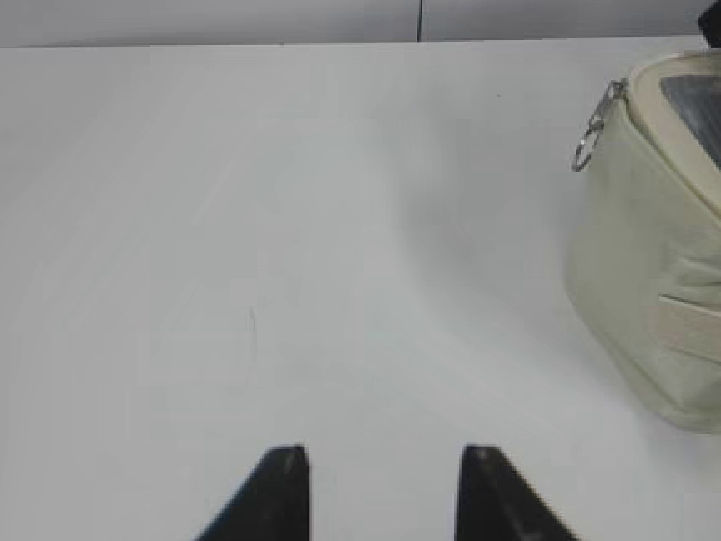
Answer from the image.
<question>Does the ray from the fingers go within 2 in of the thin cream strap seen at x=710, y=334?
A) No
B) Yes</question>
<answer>A)</answer>
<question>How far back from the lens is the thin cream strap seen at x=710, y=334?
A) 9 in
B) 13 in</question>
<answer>B)</answer>
